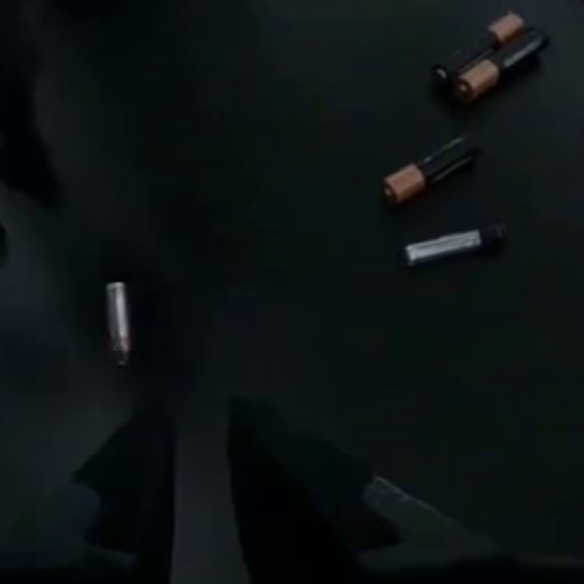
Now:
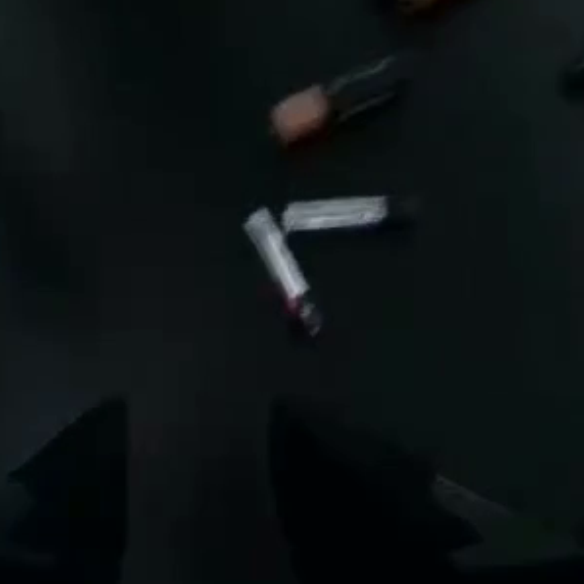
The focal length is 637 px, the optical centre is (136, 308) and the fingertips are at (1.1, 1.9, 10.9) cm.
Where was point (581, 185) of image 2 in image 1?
out of view
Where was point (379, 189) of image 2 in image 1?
[472, 226]
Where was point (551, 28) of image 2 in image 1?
[574, 97]
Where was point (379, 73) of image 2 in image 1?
[454, 147]
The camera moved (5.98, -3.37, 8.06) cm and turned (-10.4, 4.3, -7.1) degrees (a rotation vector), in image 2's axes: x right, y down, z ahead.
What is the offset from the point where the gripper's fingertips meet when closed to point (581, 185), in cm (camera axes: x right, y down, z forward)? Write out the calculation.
Same point in image 1: out of view, so can't triangulate
Estimated depth ≈ 20.9 cm
Right of the camera ≈ 14.8 cm
Down from the camera ≈ -4.1 cm
From the fingertips = (right, down, depth) - fingertips = (14.8, -4.1, 20.9) - (1.1, 1.9, 10.9) = (13.7, -6.0, 10.0) cm
Between the fingers? no
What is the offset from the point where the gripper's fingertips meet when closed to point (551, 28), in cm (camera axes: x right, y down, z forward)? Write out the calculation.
Same point in image 1: (574, 97)
Lens distortion: small, but the parallax is too slight for a reliable depth
Estimated depth ≈ 22.5 cm
Right of the camera ≈ 14.9 cm
Down from the camera ≈ -10.0 cm
From the fingertips = (right, down, depth) - fingertips = (14.9, -10.0, 22.5) - (1.1, 1.9, 10.9) = (13.8, -11.9, 11.6) cm
Between the fingers? no
